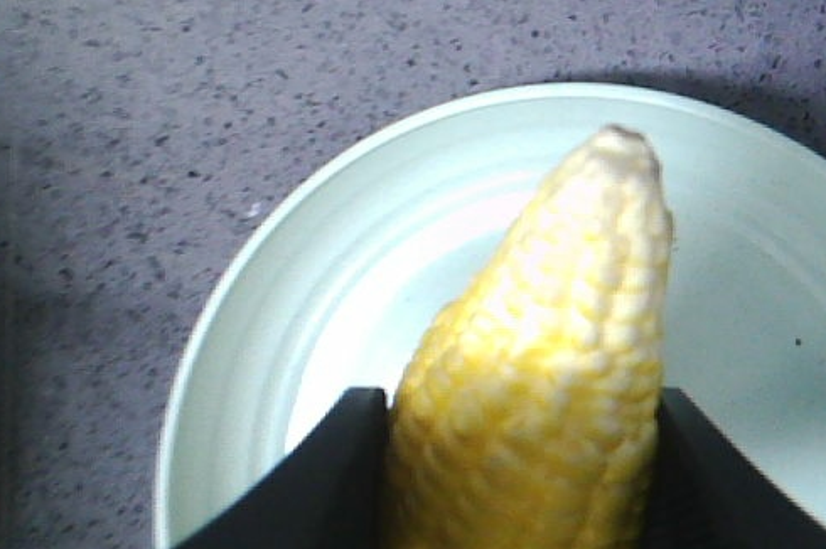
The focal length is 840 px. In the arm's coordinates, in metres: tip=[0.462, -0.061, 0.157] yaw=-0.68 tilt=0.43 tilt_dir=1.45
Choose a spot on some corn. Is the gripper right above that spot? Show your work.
Corn: pixel (523, 418)
Spot straight below the gripper: (526, 447)
Error right in the picture ~ 0.004 m
Error up in the picture ~ 0.009 m
Picture right, in the arm's axes = (cos(yaw), sin(yaw)) = (cos(-0.68), sin(-0.68)) = (0.778, -0.629)
Picture up, in the arm's axes = (-sin(yaw), cos(yaw)) = (0.629, 0.778)
Move = error right * picture right + error up * picture up = 0.004 * (0.778, -0.629) + 0.009 * (0.629, 0.778) = (0.009, 0.004) m
Target = tip + move = (0.462, -0.061) + (0.009, 0.004) = (0.471, -0.057) m
Length of the move = sqrt(0.009**2 + 0.004**2) = 0.010 m
Lined up (within 0.02 m)? 0.010 < 0.02, so yes
